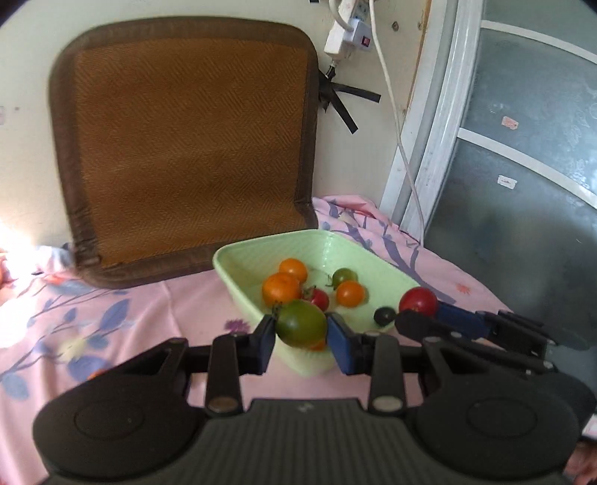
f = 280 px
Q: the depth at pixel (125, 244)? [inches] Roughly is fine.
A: ~13 in.
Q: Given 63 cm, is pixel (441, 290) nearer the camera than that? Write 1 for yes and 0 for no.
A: 1
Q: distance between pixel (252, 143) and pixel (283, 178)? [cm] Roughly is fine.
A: ~8 cm.
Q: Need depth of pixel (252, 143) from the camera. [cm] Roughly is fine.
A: ~37 cm.
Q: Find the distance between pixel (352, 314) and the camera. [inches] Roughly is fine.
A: ~12 in.
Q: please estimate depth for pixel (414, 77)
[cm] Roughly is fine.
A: ~51 cm.
